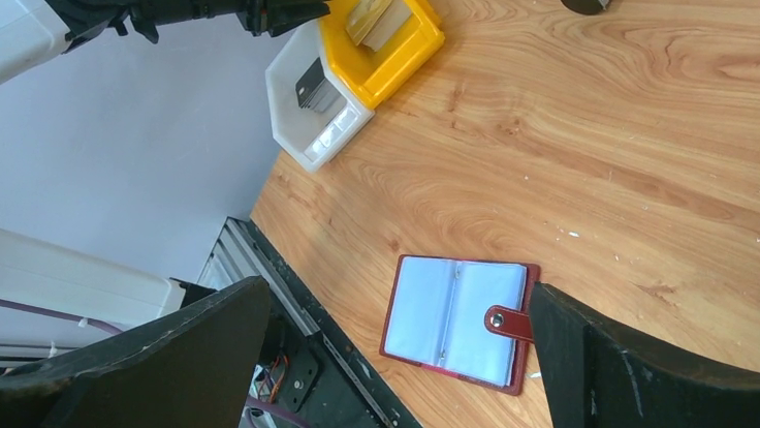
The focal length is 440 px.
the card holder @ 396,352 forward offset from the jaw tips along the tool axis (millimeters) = 104
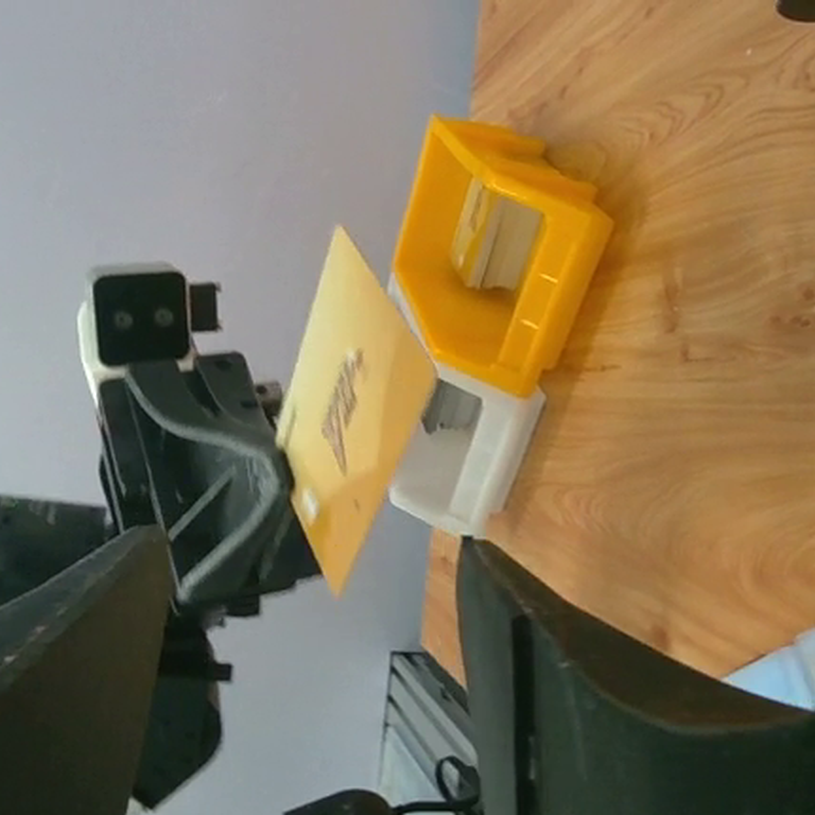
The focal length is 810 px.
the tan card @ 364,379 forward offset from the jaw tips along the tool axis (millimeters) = 56
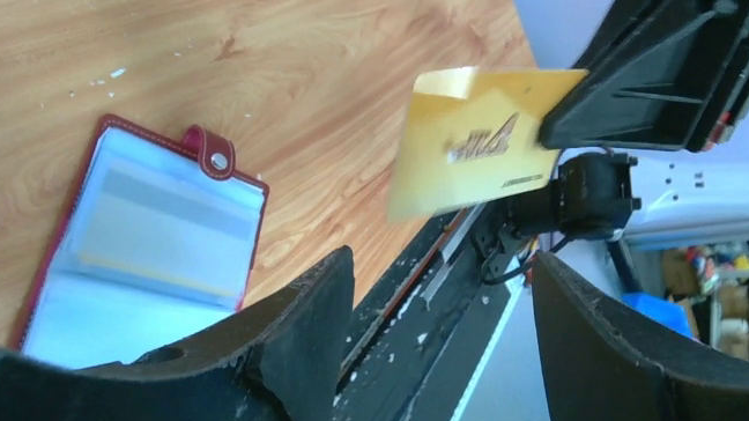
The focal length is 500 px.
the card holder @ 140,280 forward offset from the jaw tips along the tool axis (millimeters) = 46
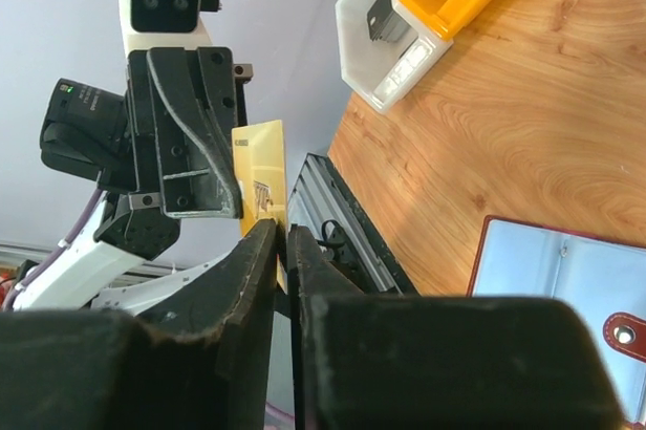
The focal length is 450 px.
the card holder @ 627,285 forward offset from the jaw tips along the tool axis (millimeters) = 39
